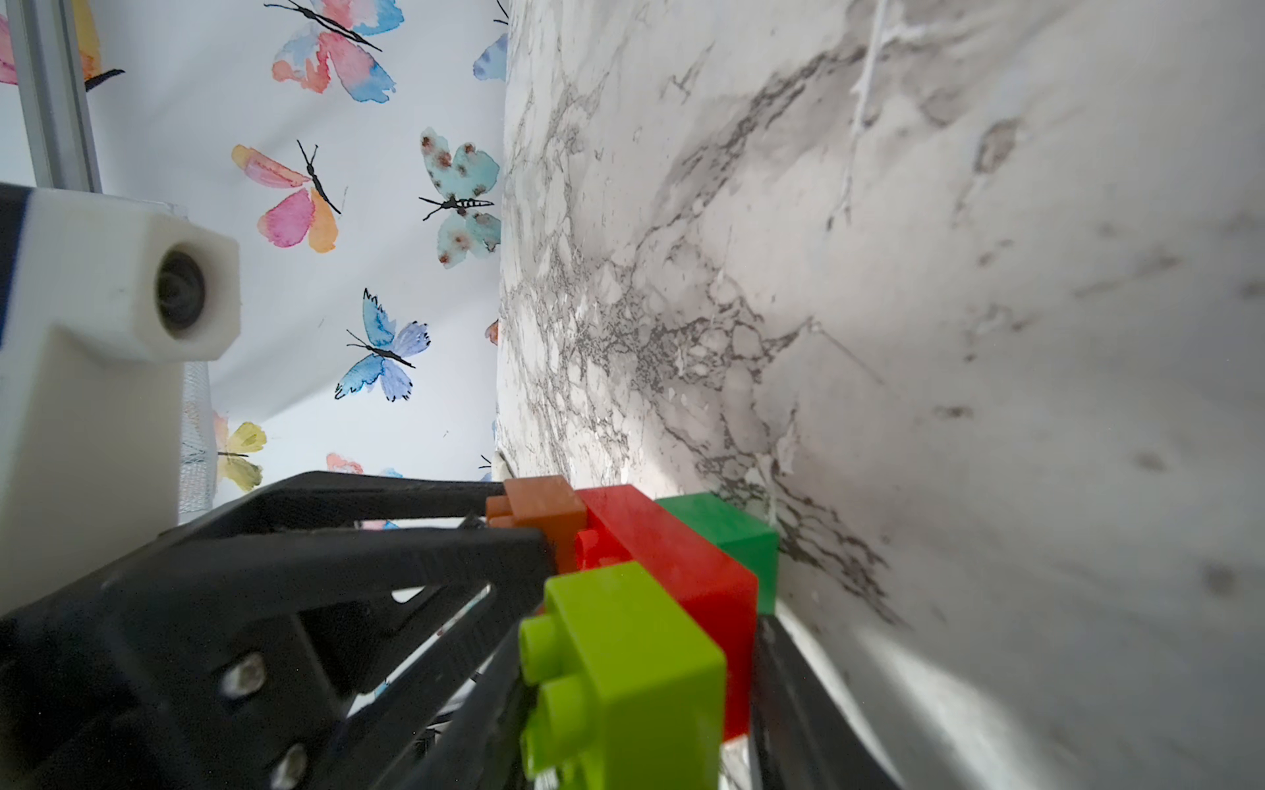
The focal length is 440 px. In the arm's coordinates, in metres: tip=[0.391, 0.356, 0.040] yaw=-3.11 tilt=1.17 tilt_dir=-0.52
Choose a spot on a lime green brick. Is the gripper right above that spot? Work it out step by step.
Lime green brick: pixel (626, 667)
Spot straight below the gripper: (757, 615)
Error right in the picture: about 0.029 m (as if seen from straight overhead; perspective puts the point's pixel left of the landing spot)
Error up in the picture: about 0.013 m (as if seen from straight overhead; perspective puts the point's pixel below the landing spot)
Picture right, in the arm's axes = (cos(yaw), sin(yaw)) = (cos(-3.11), sin(-3.11)) = (-1.000, -0.032)
Picture up, in the arm's axes = (-sin(yaw), cos(yaw)) = (0.032, -1.000)
Move = error right * picture right + error up * picture up = 0.029 * (-1.000, -0.032) + 0.013 * (0.032, -1.000) = (-0.029, -0.014) m
New position = tip + move = (0.391, 0.356) + (-0.029, -0.014) = (0.362, 0.342) m
Distance to move = sqrt((-0.029)^2 + (-0.014)^2) = 0.032 m
Lined up (within 0.02 m)? 0.032 >= 0.02, so no
